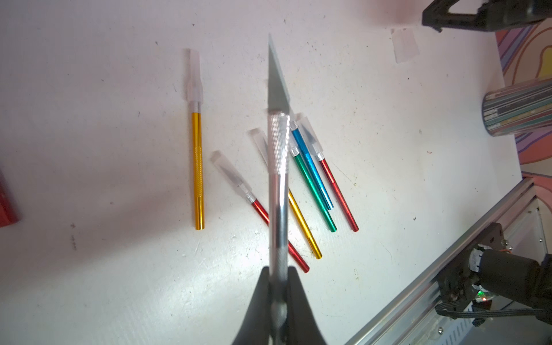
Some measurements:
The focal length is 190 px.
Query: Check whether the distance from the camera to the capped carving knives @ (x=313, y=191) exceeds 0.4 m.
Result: No.
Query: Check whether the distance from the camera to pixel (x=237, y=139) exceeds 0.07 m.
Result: Yes.
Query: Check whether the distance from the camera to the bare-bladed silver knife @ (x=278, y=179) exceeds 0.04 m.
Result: Yes.
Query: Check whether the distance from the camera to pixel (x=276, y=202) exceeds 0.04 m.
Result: Yes.
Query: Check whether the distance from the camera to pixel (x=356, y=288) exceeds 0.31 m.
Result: No.
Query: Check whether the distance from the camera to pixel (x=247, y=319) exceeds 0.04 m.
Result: Yes.
